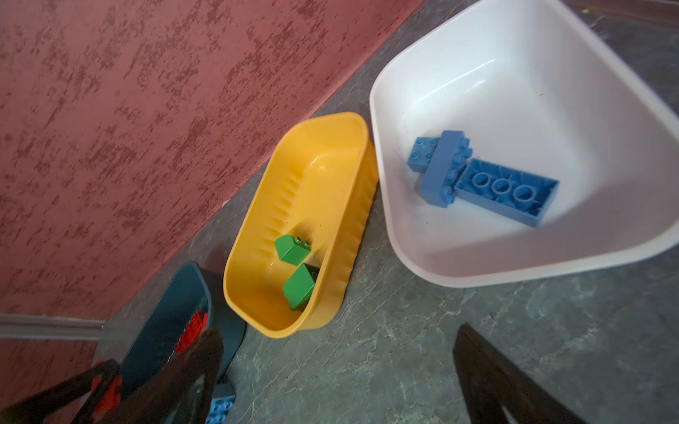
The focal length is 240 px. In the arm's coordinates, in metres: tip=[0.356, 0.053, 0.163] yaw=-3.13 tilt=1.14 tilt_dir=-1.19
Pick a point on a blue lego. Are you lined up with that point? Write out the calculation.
Blue lego: at (515, 193)
Where the gripper would land if lowered straight down: (443, 349)
Offset right in the picture: about 0.084 m
Offset up in the picture: about 0.096 m
Picture right, in the arm's axes = (cos(yaw), sin(yaw)) = (cos(-3.13), sin(-3.13)) = (-1.000, -0.012)
Picture up, in the arm's axes = (-sin(yaw), cos(yaw)) = (0.012, -1.000)
Move = offset right * picture right + offset up * picture up = 0.084 * (-1.000, -0.012) + 0.096 * (0.012, -1.000) = (-0.083, -0.097) m
Goal = tip + move = (0.356, 0.053) + (-0.083, -0.097) = (0.273, -0.044) m
Length of the move = sqrt((-0.083)^2 + (-0.097)^2) = 0.128 m
Lined up (within 0.02 m)? 0.128 >= 0.02, so no
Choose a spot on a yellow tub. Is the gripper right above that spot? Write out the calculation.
Yellow tub: at (312, 202)
Where the gripper would land if lowered straight down: (443, 349)
Offset right in the picture: about -0.144 m
Offset up in the picture: about 0.182 m
Picture right, in the arm's axes = (cos(yaw), sin(yaw)) = (cos(-3.13), sin(-3.13)) = (-1.000, -0.012)
Picture up, in the arm's axes = (-sin(yaw), cos(yaw)) = (0.012, -1.000)
Move = offset right * picture right + offset up * picture up = -0.144 * (-1.000, -0.012) + 0.182 * (0.012, -1.000) = (0.146, -0.180) m
Goal = tip + move = (0.356, 0.053) + (0.146, -0.180) = (0.502, -0.127) m
Length of the move = sqrt(0.146^2 + (-0.180)^2) = 0.232 m
Lined up (within 0.02 m)? 0.232 >= 0.02, so no
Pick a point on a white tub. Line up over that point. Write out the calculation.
White tub: at (512, 75)
Where the gripper would land if lowered straight down: (443, 349)
Offset right in the picture: about 0.125 m
Offset up in the picture: about 0.230 m
Picture right, in the arm's axes = (cos(yaw), sin(yaw)) = (cos(-3.13), sin(-3.13)) = (-1.000, -0.012)
Picture up, in the arm's axes = (-sin(yaw), cos(yaw)) = (0.012, -1.000)
Move = offset right * picture right + offset up * picture up = 0.125 * (-1.000, -0.012) + 0.230 * (0.012, -1.000) = (-0.122, -0.232) m
Goal = tip + move = (0.356, 0.053) + (-0.122, -0.232) = (0.234, -0.179) m
Length of the move = sqrt((-0.122)^2 + (-0.232)^2) = 0.262 m
Lined up before the move (within 0.02 m)? 0.262 >= 0.02, so no
